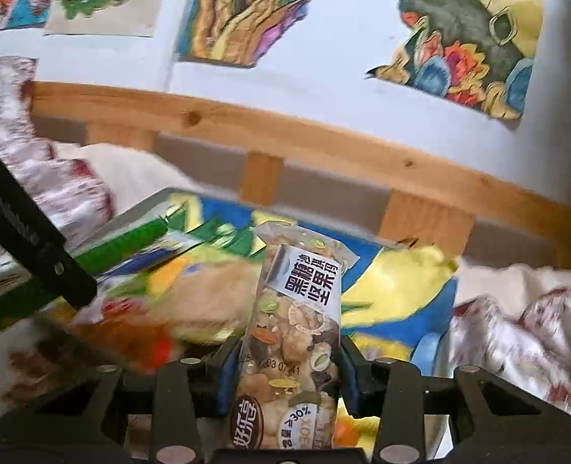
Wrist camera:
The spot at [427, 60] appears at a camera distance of 47 centimetres.
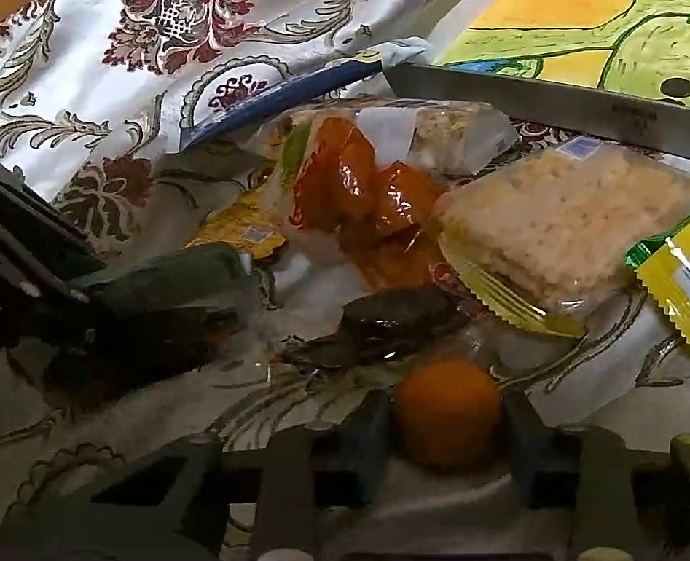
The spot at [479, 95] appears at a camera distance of 29 centimetres.
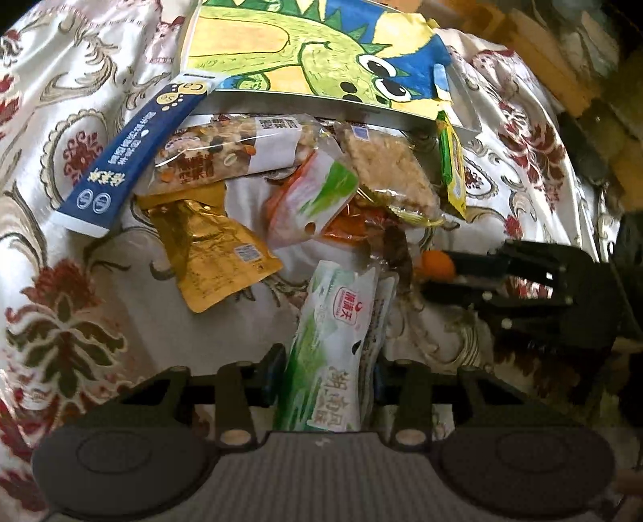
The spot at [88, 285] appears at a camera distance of 12 centimetres.
